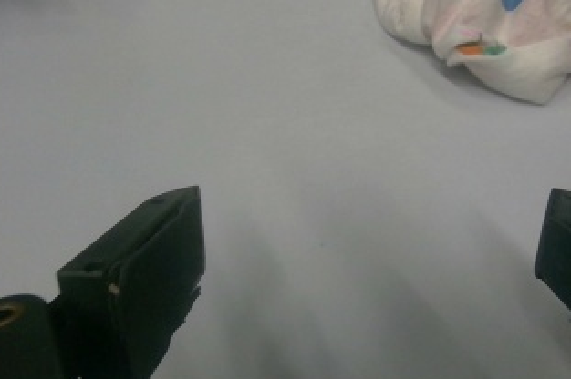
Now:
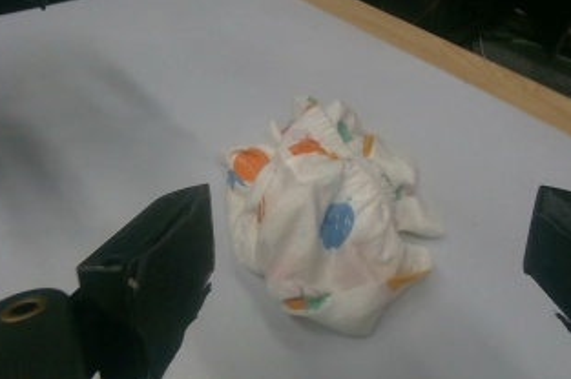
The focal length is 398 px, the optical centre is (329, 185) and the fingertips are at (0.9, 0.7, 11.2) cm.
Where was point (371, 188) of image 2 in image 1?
out of view
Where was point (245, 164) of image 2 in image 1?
out of view
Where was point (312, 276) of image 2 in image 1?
[490, 26]
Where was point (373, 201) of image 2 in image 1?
out of view
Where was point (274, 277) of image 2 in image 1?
[446, 26]
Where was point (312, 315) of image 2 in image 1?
[487, 63]
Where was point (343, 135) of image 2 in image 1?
out of view
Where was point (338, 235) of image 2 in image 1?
out of view
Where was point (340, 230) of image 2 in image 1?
out of view
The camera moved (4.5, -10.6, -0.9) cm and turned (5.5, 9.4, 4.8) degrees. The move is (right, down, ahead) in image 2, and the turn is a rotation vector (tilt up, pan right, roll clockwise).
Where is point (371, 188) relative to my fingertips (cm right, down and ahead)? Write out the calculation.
In image 1: out of view, so can't triangulate
Depth ≈ 22.3 cm
Right of the camera = (x − centre x) × depth / focal length = (371 − 329) × 22.3 / 398 = 2.4 cm
Down from the camera = (y − centre y) × depth / focal length = (188 − 185) × 22.3 / 398 = 0.2 cm
Offset = (right, down, depth) − fingertips = (2.4, 0.2, 22.3) − (0.9, 0.7, 11.2) = (1.5, -0.5, 11.1) cm
Is that point where the fingertips would close? no
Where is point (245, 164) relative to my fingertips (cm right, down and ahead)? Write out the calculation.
In image 1: out of view, so can't triangulate
Depth ≈ 27.2 cm
Right of the camera = (x − centre x) × depth / focal length = (245 − 329) × 27.2 / 398 = -5.7 cm
Down from the camera = (y − centre y) × depth / focal length = (164 − 185) × 27.2 / 398 = -1.4 cm
Offset = (right, down, depth) − fingertips = (-5.7, -1.4, 27.2) − (0.9, 0.7, 11.2) = (-6.6, -2.1, 16.0) cm
Is that point where the fingertips would close? no
